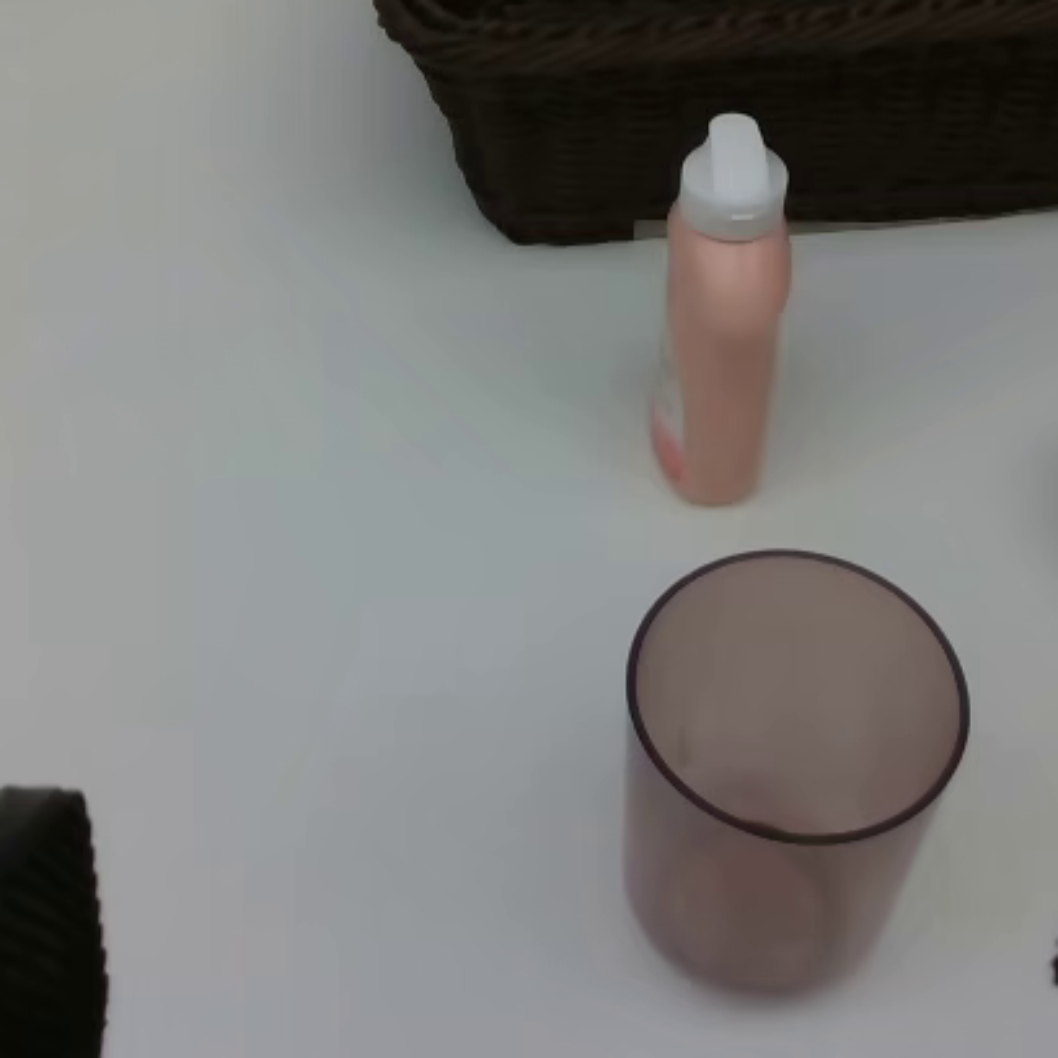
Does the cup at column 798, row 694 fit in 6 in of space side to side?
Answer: yep
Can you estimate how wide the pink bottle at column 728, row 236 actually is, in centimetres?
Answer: 3.0
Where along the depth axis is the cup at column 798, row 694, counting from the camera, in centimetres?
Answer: 37.0
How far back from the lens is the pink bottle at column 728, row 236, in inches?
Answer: 16.1
